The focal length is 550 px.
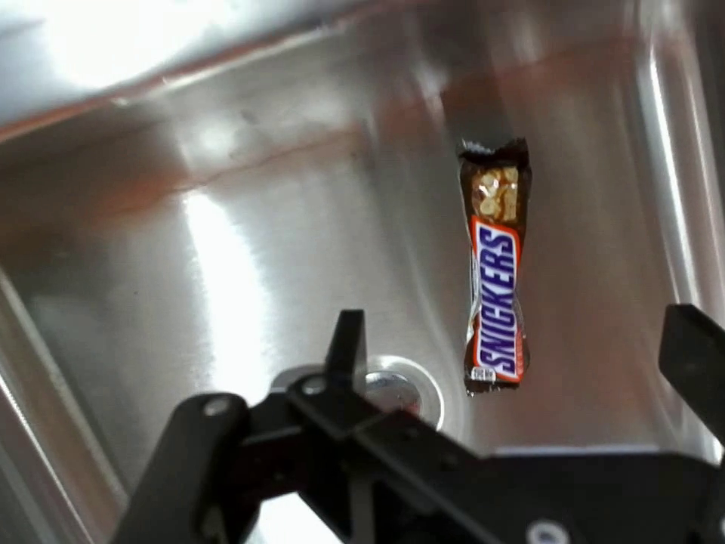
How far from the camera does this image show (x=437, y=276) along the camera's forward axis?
28.9 cm

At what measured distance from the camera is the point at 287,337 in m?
0.311

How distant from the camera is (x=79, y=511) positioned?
0.335 metres

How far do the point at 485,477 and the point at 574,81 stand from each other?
0.719 feet

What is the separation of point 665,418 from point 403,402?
14.5 cm

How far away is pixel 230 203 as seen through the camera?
0.949ft

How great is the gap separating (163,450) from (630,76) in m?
0.238

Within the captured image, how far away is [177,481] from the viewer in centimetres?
9.1

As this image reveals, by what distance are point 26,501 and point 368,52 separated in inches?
11.83

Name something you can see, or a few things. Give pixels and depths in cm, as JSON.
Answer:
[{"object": "packet", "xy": [498, 294], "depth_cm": 26.6}, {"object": "drain", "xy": [405, 387], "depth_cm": 31.3}]

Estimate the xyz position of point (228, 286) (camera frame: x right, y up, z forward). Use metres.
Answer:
(-0.072, -0.008, 0.305)

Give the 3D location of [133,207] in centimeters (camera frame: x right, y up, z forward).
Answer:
(-11.7, 3.3, 29.5)

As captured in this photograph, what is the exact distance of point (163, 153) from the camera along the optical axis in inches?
11.07

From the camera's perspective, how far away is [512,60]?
24.6 cm

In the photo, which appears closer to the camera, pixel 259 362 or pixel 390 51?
pixel 390 51

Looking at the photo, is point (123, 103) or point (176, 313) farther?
point (176, 313)

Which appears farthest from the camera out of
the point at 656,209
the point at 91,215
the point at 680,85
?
the point at 91,215

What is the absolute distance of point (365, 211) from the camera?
28.3 cm
